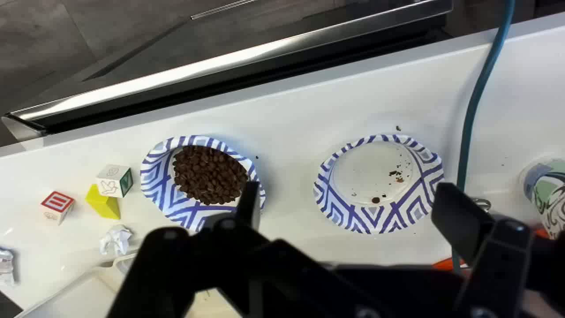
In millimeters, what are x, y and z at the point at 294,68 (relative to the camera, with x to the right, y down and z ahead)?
(12, -114, 404)

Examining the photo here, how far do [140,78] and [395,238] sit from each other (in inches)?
16.41

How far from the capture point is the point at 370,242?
0.482 meters

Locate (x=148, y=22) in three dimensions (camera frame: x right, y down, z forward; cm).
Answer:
(-50.0, -50.6, 119.0)

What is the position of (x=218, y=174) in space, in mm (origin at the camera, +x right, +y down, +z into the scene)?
(-86, 18, 420)

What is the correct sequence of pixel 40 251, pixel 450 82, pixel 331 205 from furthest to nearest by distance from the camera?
1. pixel 40 251
2. pixel 331 205
3. pixel 450 82

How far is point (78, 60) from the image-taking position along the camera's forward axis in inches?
51.23

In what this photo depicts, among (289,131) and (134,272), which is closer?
(134,272)

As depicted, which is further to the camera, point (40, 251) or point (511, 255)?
point (40, 251)

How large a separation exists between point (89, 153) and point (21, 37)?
4.061 feet

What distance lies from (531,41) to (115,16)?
1298 mm

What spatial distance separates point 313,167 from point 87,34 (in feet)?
4.089

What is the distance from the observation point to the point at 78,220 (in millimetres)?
503

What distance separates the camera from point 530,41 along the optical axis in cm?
31.1

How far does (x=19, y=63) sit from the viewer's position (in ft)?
4.369

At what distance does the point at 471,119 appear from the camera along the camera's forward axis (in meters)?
0.342

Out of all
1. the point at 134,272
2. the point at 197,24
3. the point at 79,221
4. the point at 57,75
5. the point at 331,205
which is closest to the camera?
the point at 134,272

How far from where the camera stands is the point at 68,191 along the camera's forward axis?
469mm

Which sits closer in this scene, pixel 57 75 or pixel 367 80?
pixel 367 80

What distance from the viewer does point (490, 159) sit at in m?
0.384

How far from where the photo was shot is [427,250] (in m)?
0.479

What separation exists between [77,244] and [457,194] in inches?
23.22

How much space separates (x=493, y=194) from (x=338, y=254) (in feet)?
0.746
